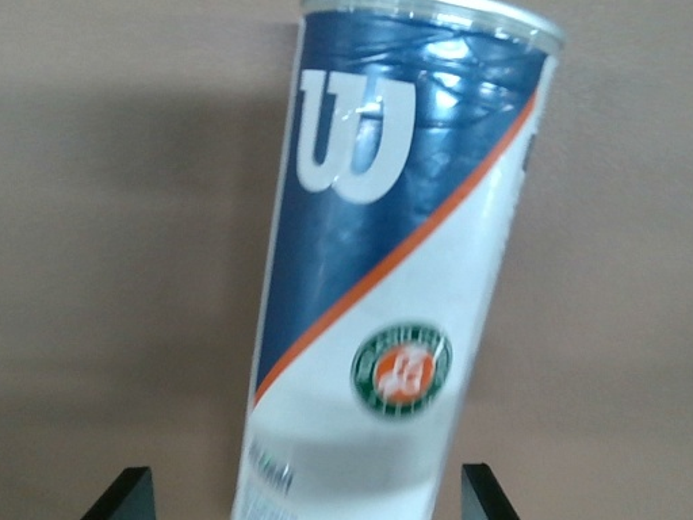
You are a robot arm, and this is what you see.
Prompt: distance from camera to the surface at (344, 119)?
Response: The camera sees the surface at (344, 119) at a depth of 13.1 cm.

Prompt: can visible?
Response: Yep

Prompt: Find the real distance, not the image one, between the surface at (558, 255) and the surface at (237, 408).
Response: The distance of the surface at (558, 255) from the surface at (237, 408) is about 15.2 cm.

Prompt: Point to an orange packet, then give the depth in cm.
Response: I don't see any orange packet in this image.

